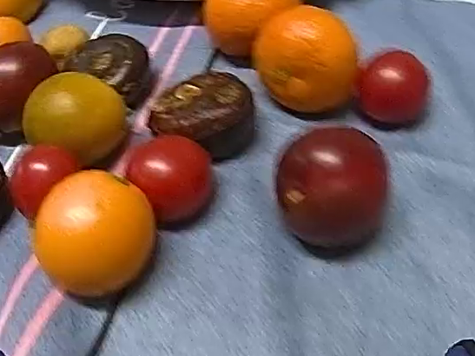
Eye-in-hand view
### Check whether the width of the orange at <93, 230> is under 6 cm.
Yes

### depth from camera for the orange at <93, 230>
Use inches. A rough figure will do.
It's roughly 6 in from the lens.

